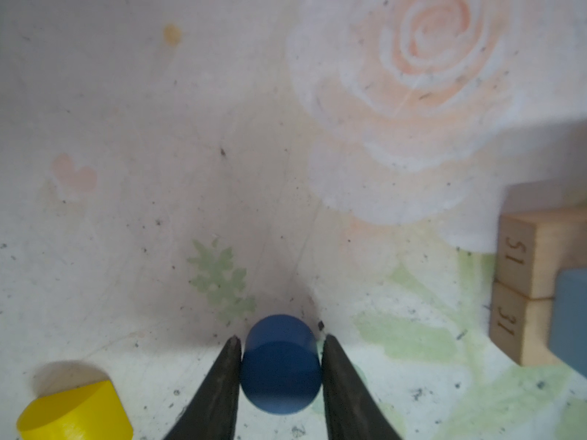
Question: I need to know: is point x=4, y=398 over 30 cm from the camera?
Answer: no

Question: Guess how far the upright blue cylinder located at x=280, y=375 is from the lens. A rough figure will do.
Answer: 9 cm

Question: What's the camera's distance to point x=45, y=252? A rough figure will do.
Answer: 9 cm

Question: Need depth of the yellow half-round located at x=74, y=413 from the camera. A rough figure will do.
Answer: 10 cm

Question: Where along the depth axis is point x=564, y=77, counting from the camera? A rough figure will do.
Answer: 9 cm

